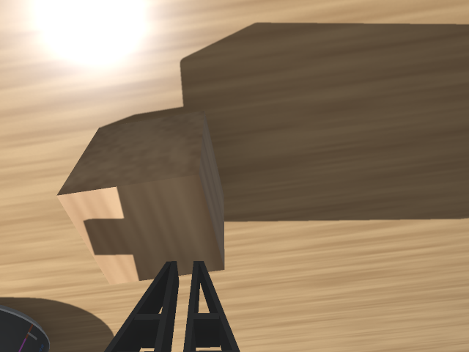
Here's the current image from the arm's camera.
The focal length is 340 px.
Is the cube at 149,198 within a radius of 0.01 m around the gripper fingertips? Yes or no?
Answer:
No
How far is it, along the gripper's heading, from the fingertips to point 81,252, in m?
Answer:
Roughly 0.044 m ahead of the tips.
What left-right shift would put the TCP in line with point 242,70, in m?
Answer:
Approximately 0.019 m right.
